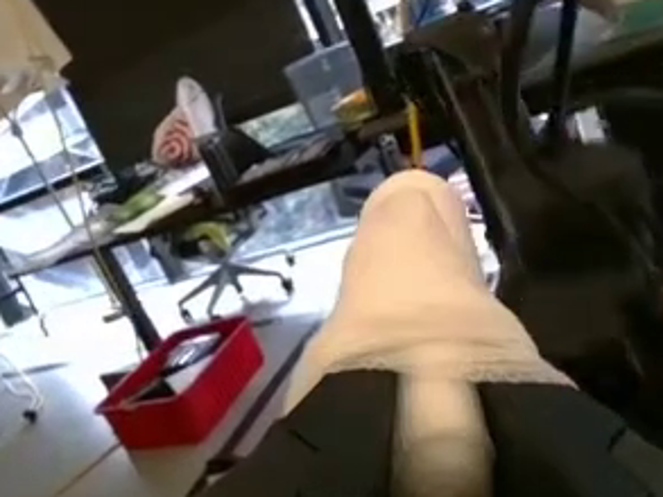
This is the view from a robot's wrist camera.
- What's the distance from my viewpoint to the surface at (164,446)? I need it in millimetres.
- 2666 millimetres or so.
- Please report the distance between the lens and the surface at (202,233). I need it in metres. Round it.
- Around 3.58 metres.
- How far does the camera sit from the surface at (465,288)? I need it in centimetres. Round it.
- Somewhere near 11 centimetres.
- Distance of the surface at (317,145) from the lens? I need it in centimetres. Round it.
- 222 centimetres, roughly.
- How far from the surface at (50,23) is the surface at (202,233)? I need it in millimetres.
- Just about 1400 millimetres.
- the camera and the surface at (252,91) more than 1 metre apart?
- Yes.
